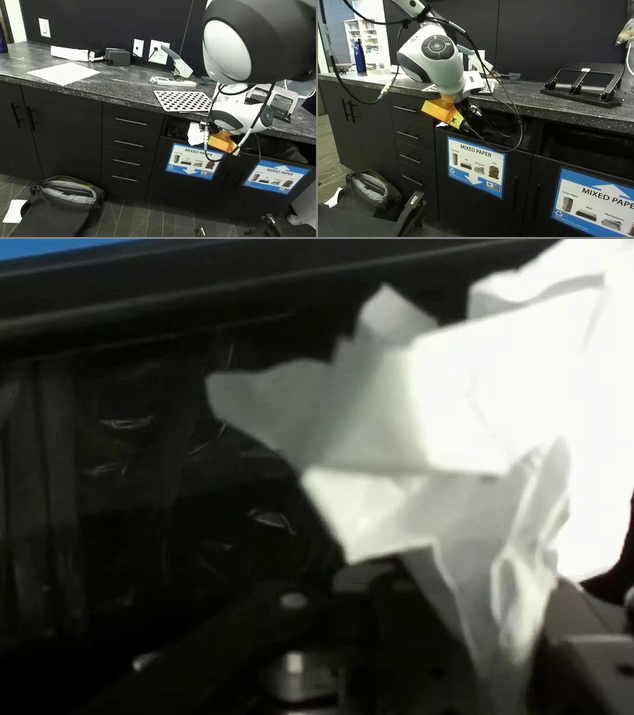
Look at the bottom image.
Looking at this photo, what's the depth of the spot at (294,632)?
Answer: I'd estimate 0.117m.
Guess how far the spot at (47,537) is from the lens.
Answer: I'd estimate 0.570m.
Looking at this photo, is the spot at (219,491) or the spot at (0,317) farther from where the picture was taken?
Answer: I think the spot at (219,491).
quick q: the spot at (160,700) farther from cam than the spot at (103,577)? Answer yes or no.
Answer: no
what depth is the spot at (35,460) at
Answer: Maybe 0.588m.
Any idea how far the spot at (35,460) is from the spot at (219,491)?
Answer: I get 0.146m.
